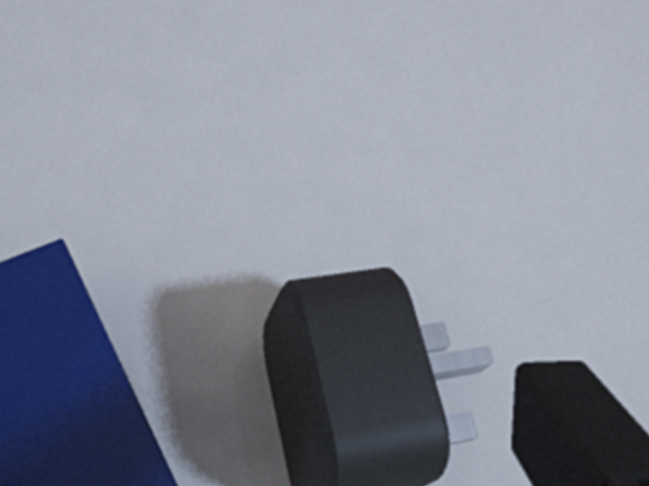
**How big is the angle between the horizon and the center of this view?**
roughly 63°

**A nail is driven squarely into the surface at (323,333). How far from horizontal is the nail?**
roughly 90°

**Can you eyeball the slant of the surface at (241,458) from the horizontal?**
roughly 0°

